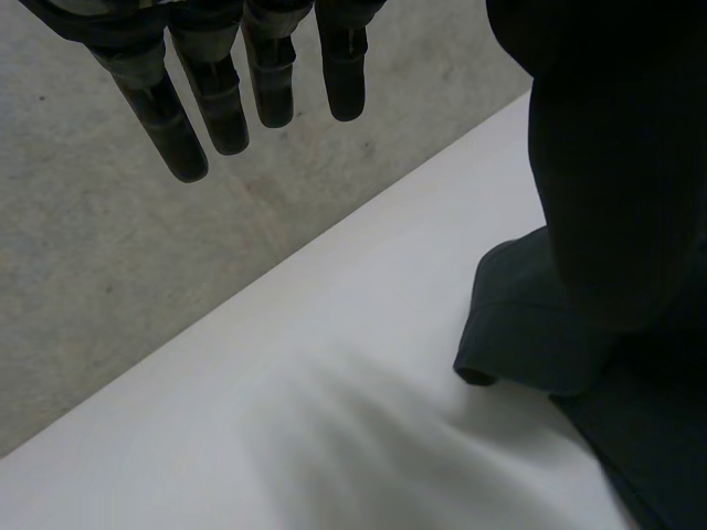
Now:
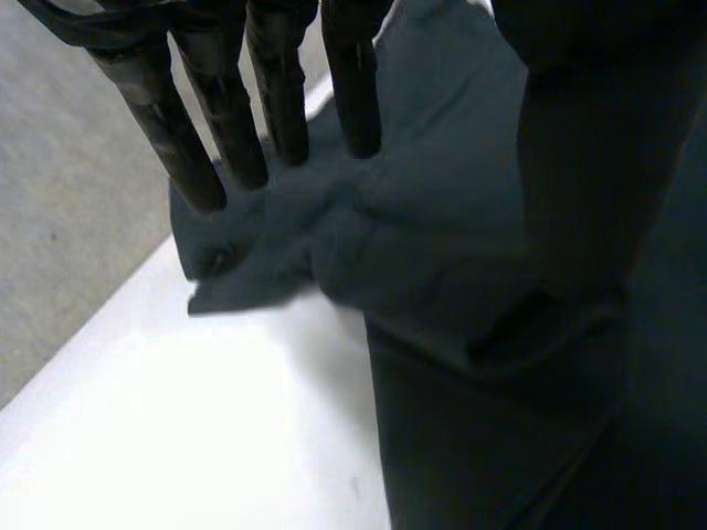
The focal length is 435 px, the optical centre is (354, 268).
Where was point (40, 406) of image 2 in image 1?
[47, 465]
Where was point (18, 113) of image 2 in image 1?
[114, 174]
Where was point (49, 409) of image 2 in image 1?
[56, 470]
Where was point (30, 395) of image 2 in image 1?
[38, 449]
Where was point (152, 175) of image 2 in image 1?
[215, 247]
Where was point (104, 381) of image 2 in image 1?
[124, 452]
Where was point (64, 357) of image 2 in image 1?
[83, 413]
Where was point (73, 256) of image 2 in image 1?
[121, 312]
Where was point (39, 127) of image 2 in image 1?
[128, 188]
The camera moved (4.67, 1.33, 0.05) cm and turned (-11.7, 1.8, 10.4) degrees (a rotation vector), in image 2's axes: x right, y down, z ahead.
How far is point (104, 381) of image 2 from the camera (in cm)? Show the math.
Match in image 1: (124, 452)
Lens distortion: small
Without the rotation = (124, 452) rotated by (11.7, -1.8, -10.4) degrees = (151, 393)
Disparity in x = 151 - 104 = 47 px
Pixels from centre = 151 - 354 = -203 px
Depth = (focal length · move right - pixels from centre · move ahead) / disparity = (435 · 4.67 - (-203) · 0.05) / 47 = (2031.45 - (-10.15)) / 47 = 2041.6 / 47 = 43.4 cm
